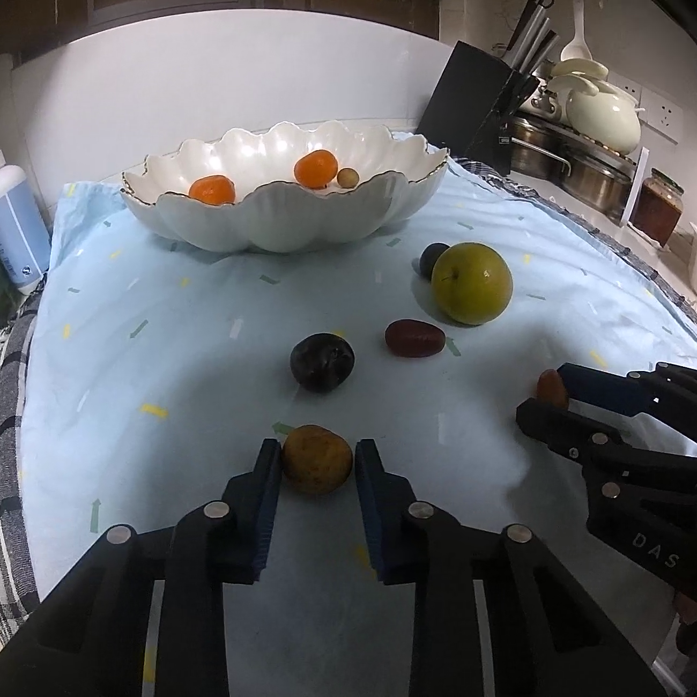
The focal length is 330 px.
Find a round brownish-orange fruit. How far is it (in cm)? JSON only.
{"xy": [317, 465], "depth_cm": 10.9}
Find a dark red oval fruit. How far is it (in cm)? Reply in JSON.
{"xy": [414, 338], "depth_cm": 15.9}
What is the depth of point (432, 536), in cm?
6.7
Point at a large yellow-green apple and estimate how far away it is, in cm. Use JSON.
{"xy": [472, 283], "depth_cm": 15.5}
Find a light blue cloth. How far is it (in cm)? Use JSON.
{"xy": [193, 343], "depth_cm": 17.0}
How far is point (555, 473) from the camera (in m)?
0.116
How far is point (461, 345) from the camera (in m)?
0.168
